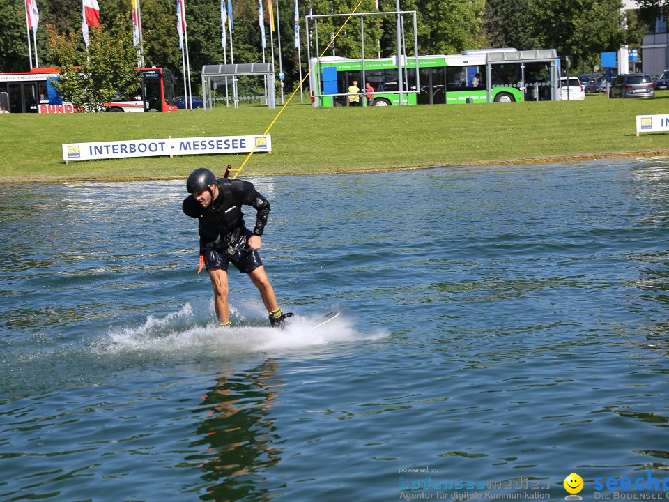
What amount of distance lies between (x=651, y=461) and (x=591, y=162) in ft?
87.8

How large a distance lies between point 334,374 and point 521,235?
29.4 ft

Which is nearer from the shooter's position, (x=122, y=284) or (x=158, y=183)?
(x=122, y=284)

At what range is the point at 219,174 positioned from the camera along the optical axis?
32.5 metres

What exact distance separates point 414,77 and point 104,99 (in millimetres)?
19331

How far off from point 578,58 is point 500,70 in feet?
62.6

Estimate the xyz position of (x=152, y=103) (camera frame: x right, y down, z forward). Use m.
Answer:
(-12.10, -9.83, 58.62)

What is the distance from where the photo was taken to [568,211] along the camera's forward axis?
64.6 feet

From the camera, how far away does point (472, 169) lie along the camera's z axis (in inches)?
1241

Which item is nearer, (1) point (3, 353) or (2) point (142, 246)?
(1) point (3, 353)

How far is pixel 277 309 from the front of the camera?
34.2 ft

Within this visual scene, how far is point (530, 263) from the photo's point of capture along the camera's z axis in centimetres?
1433

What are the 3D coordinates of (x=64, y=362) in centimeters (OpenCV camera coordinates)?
(-295, 122, 963)

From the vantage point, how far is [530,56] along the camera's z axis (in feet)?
177

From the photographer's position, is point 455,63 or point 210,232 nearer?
point 210,232

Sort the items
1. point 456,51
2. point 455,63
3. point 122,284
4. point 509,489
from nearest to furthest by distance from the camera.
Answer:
point 509,489, point 122,284, point 455,63, point 456,51

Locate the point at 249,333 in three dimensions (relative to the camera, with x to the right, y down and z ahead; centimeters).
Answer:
(-101, 99, 1047)

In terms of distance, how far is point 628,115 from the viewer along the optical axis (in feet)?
137

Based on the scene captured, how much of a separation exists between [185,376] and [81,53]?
151ft

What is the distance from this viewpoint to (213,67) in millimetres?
53412

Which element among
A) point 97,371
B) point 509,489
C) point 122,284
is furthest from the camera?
point 122,284

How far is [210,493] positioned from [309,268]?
8583mm

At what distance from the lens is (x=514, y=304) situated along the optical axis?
1153cm
